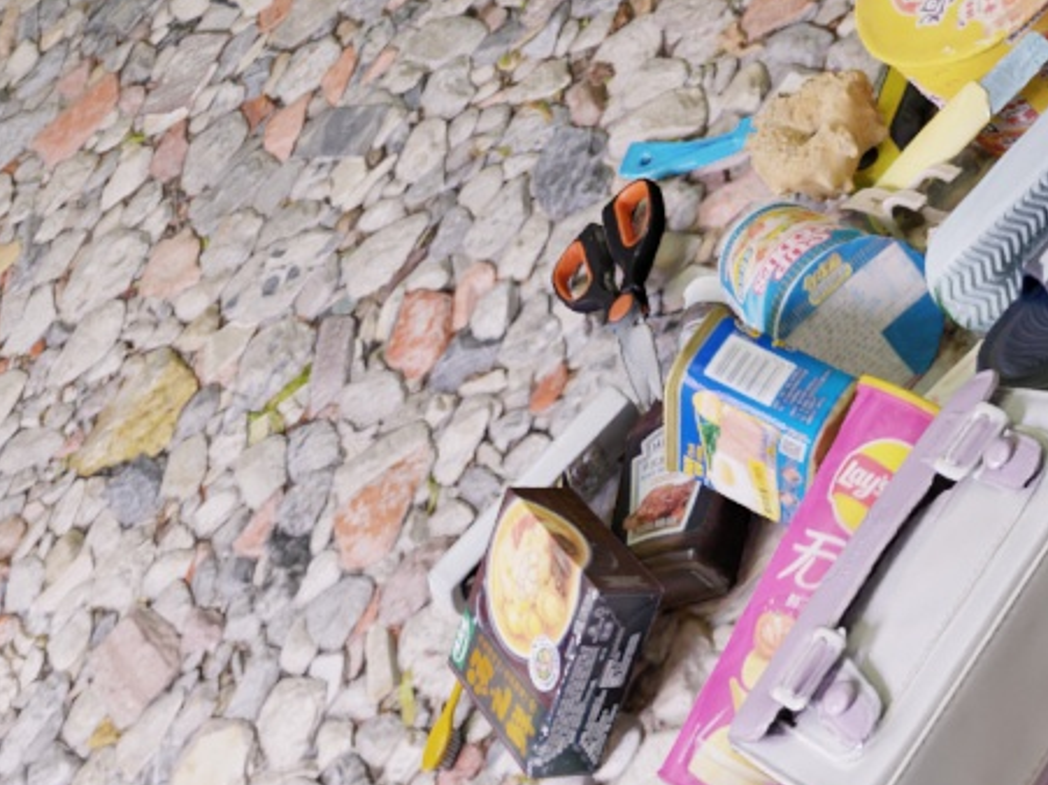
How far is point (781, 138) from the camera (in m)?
1.239
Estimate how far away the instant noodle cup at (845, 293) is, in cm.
113.3
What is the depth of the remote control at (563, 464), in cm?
116.9
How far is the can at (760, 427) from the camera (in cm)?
106.0
